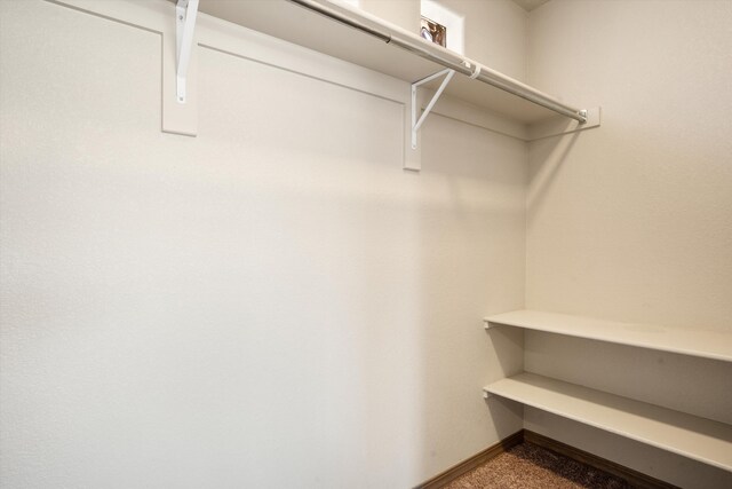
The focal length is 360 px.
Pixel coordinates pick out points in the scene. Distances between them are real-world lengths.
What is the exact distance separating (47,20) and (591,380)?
9.31ft

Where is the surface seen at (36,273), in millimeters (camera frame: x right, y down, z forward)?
(-899, 78, 988)

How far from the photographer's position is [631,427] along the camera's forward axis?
64.4 inches

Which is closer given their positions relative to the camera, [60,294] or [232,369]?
[60,294]

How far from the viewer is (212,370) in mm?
1248

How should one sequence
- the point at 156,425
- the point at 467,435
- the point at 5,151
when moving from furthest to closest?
the point at 467,435
the point at 156,425
the point at 5,151

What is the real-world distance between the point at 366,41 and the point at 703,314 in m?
1.97

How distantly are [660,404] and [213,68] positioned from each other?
256cm

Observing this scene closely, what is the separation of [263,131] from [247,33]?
0.34m

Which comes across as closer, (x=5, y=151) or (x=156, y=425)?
(x=5, y=151)

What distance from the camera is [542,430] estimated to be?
230 cm

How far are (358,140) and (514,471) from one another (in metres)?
2.00

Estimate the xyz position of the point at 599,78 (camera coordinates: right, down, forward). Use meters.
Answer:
(1.33, -0.95, 2.07)

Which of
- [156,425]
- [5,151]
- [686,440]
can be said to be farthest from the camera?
[686,440]

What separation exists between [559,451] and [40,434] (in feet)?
8.24

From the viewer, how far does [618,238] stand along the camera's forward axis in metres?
2.02

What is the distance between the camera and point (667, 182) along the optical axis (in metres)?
1.83

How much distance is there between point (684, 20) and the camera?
69.4 inches

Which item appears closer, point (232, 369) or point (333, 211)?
point (232, 369)

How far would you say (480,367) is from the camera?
214 centimetres

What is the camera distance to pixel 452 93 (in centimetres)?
189

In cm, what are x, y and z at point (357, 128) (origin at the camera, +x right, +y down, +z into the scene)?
(-4, -51, 161)

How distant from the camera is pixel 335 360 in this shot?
154 cm
